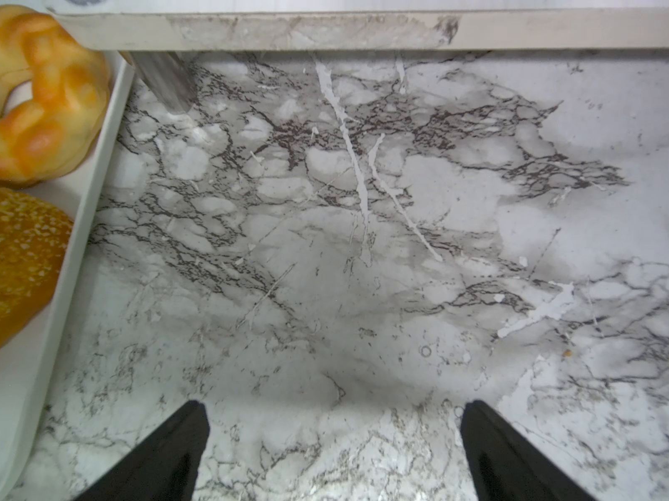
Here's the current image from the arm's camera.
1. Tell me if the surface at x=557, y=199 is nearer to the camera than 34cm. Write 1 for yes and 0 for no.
1
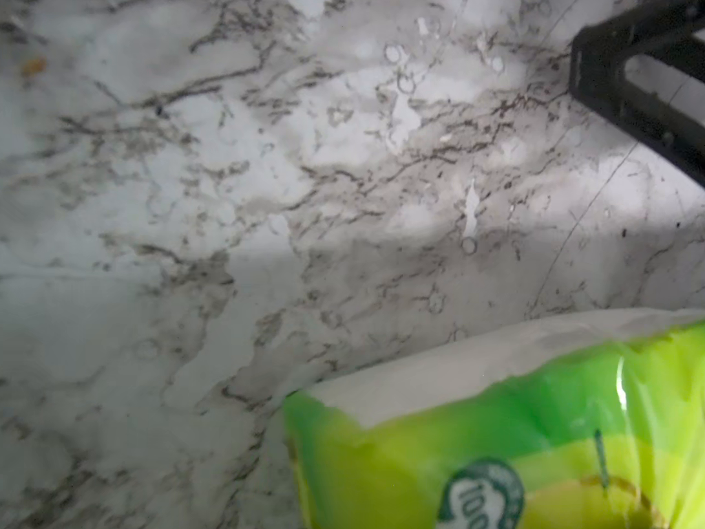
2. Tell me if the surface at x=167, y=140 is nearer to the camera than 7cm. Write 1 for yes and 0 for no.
0
